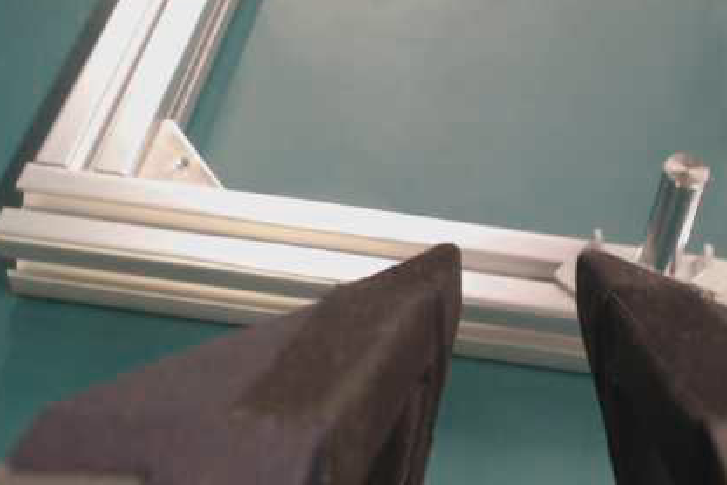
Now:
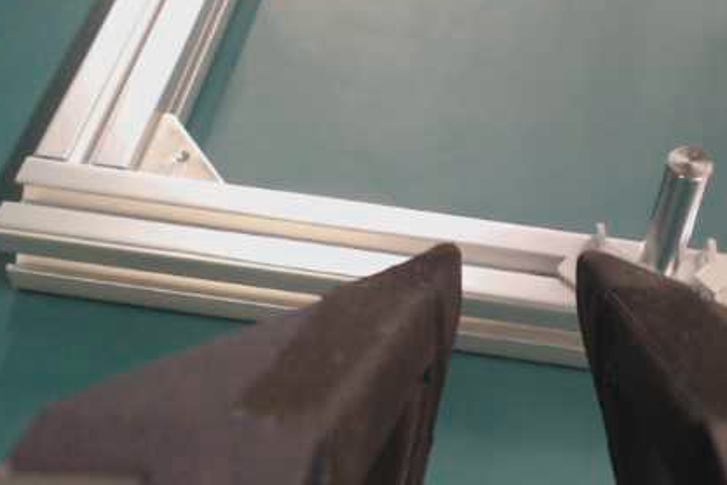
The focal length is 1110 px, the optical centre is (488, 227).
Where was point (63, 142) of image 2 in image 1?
[63, 148]
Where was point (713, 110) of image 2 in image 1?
[710, 115]
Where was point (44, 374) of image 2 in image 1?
[44, 379]
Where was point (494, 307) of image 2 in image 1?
[493, 313]
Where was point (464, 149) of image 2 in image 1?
[462, 154]
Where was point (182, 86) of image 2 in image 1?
[182, 91]
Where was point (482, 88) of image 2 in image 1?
[480, 93]
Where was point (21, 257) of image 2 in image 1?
[21, 263]
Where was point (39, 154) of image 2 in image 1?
[39, 161]
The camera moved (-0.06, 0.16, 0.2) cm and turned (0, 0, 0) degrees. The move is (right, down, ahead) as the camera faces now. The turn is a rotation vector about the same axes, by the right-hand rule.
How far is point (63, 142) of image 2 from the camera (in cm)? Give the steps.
In image 1: (63, 148)
Lens distortion: small
With the camera's turn undone = (63, 148) rotated by (0, 0, 0) degrees = (63, 148)
Shift in y = 148 - 142 = 6 px, too small to triangulate
Depth by eye ≈ 35.0 cm
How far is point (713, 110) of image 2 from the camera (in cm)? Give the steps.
In image 1: (710, 115)
Lens distortion: small
With the camera's turn undone = (710, 115) rotated by (0, 0, 0) degrees = (710, 115)
Shift in y = 115 - 110 = 5 px, too small to triangulate
Depth by eye ≈ 41.9 cm
